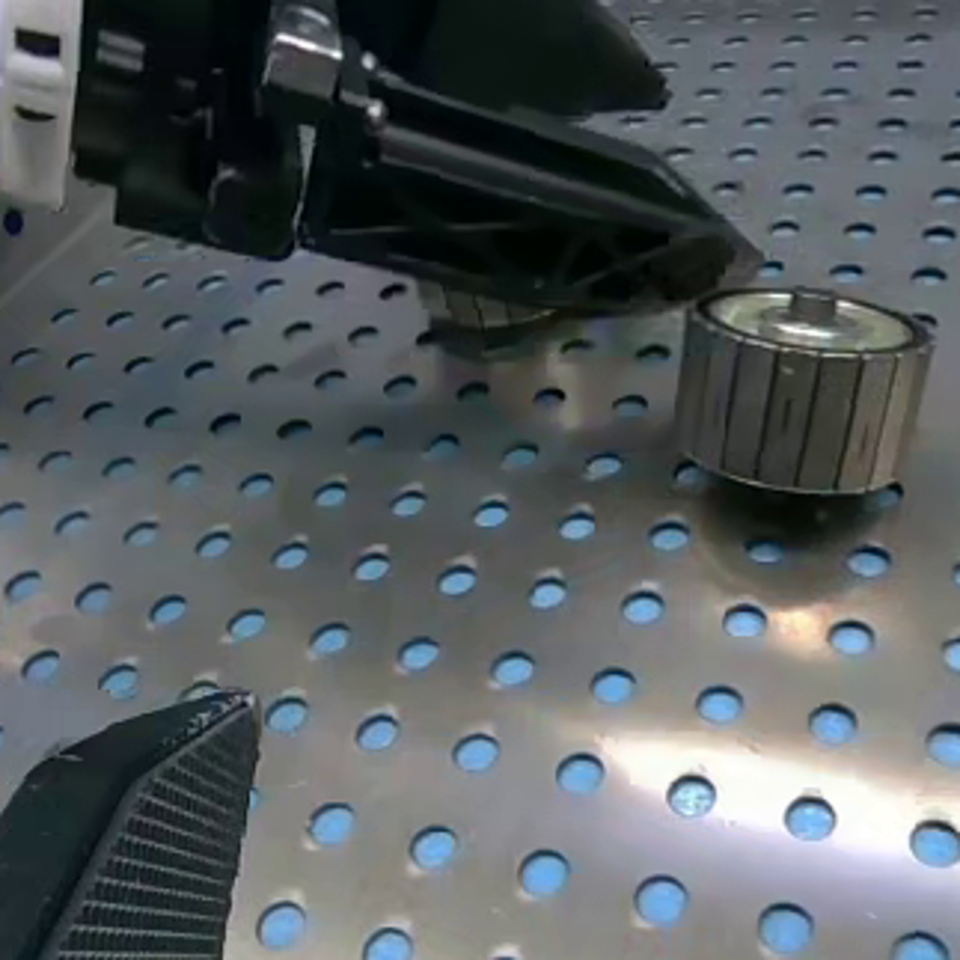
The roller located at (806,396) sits 176 millimeters from the camera.
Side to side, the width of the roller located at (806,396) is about 37 millimeters.
